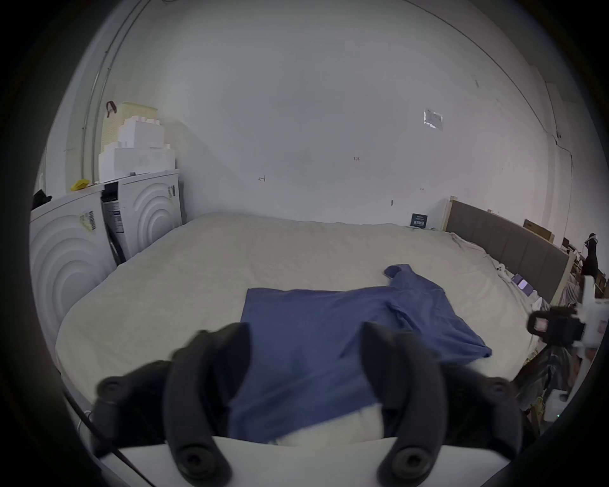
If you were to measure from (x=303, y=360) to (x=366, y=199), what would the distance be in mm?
1199

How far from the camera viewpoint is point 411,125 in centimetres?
103.8

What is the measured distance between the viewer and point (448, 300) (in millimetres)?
469

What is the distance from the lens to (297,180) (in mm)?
1186

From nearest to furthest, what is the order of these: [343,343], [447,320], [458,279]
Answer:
[343,343], [447,320], [458,279]

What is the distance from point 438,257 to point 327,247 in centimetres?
59.9

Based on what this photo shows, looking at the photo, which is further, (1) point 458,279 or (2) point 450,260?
(2) point 450,260

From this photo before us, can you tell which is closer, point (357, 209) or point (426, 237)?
point (426, 237)

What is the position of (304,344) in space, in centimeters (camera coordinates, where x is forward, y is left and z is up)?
(33.6, 0.2, -20.8)

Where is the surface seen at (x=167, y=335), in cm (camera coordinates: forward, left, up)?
(29.1, 30.6, -20.4)

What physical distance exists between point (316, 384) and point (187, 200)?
1.433 meters

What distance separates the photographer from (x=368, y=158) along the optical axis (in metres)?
1.144

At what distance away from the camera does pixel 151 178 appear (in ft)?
2.341

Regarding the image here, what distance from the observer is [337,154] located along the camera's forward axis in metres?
1.130

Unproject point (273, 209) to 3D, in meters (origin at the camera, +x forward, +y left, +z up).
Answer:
(1.252, 0.221, 0.244)

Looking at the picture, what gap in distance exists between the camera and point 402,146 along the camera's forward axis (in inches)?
43.62

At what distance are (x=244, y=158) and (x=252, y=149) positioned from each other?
80mm

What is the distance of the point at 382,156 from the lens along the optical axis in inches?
44.86

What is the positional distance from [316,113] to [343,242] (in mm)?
890

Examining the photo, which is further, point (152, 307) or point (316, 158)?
point (316, 158)

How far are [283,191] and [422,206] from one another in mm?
1143

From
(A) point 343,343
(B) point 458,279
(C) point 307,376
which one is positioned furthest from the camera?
(B) point 458,279

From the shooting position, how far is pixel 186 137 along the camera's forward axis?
99.1 cm
